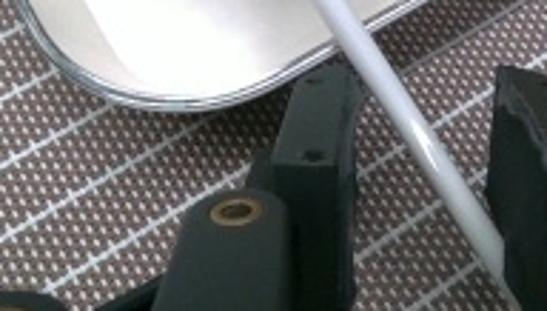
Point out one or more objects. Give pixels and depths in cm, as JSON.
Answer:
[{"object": "thin white stick", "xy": [374, 67], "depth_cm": 9.0}]

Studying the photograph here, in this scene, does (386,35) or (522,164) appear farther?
(386,35)

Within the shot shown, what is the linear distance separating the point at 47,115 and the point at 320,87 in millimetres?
61

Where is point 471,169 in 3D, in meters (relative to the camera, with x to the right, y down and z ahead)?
(0.038, 0.003, 0.113)

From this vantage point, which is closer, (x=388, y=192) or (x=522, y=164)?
(x=522, y=164)

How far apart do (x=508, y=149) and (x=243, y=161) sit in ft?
0.17

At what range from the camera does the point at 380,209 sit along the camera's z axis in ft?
0.37

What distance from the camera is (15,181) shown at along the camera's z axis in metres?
0.12

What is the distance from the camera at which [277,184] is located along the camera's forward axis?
0.07 m

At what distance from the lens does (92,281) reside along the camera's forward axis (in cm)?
11.7

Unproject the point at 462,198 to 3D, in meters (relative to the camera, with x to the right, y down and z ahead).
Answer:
(0.027, 0.006, 0.085)

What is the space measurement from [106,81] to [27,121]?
2.9cm

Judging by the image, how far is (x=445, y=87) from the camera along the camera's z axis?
119mm

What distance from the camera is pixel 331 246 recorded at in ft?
0.25

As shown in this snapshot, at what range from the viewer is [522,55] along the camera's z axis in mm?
120

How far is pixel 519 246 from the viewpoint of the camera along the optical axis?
0.08 m
